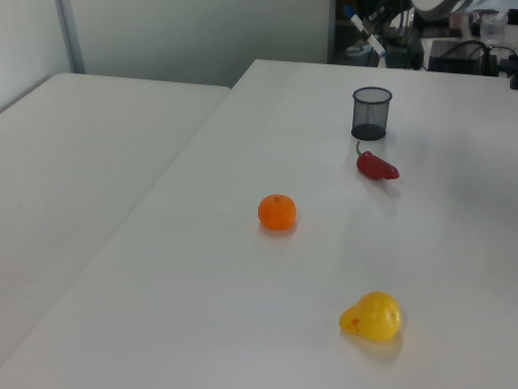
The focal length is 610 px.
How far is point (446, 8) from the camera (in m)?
1.049
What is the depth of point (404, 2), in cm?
122.8
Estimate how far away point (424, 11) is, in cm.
107.4
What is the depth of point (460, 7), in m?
1.077
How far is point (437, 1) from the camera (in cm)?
104.6
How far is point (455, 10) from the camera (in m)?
1.079
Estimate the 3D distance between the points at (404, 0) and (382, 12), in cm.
5.3
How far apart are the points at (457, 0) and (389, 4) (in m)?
0.235
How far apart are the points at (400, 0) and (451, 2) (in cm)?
20.6
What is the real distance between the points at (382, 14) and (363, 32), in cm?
8.9
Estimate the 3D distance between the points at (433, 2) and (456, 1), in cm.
3.8
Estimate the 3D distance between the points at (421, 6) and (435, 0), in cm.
2.9
